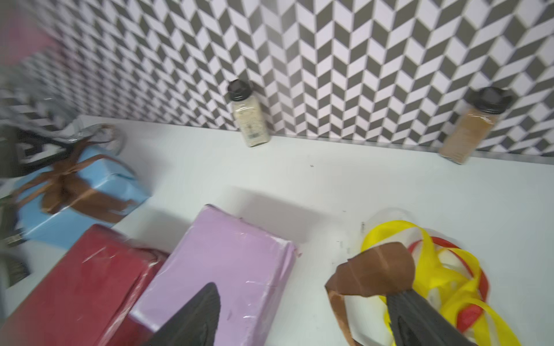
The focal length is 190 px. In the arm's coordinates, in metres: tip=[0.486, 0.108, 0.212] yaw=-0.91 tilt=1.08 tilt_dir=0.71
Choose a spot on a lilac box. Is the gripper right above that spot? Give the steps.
Lilac box: pixel (227, 254)
Spot straight below the gripper: (305, 312)
Error right in the picture ≈ -0.086 m
Error up in the picture ≈ 0.049 m
Picture right, in the arm's axes = (cos(yaw), sin(yaw)) = (cos(-0.91), sin(-0.91)) = (0.614, -0.790)
Picture up, in the arm's axes = (-sin(yaw), cos(yaw)) = (0.790, 0.614)
Move = error right * picture right + error up * picture up = -0.086 * (0.614, -0.790) + 0.049 * (0.790, 0.614) = (-0.014, 0.098) m
Target = tip + move = (0.486, 0.108) + (-0.014, 0.098) = (0.472, 0.206) m
Length of the move = sqrt((-0.014)^2 + 0.098^2) = 0.099 m
Lined up (within 0.02 m)? 0.099 >= 0.02, so no
